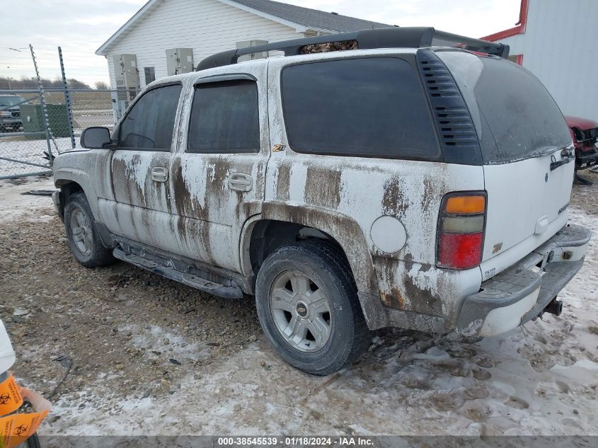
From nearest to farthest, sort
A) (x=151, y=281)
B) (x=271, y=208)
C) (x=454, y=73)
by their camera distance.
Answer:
(x=454, y=73), (x=271, y=208), (x=151, y=281)

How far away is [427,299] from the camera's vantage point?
2398 millimetres

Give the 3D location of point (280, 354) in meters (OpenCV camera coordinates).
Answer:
(-0.13, 0.89, 3.14)

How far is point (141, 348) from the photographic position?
11.2 ft

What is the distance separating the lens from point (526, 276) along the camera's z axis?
8.41ft

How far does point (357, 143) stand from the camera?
2.60 meters

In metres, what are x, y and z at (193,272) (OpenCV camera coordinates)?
(-0.86, 0.39, 3.77)

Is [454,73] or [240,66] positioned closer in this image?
[454,73]

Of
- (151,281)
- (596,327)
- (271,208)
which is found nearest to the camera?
(271,208)

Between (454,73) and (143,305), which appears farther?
(143,305)

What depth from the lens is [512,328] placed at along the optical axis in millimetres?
2393

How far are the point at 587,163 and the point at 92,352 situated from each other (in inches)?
347

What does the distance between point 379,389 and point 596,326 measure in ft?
6.47

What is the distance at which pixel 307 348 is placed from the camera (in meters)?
3.01

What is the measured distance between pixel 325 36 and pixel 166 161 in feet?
4.99

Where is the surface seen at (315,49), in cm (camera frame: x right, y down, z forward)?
(13, -132, 348)

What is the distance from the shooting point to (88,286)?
454 cm

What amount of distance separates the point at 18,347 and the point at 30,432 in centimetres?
197

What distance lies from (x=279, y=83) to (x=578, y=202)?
680 centimetres

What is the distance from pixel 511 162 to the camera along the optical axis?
242cm

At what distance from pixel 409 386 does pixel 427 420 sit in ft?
1.03

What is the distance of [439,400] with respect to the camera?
9.04 feet

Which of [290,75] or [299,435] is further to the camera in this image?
[290,75]
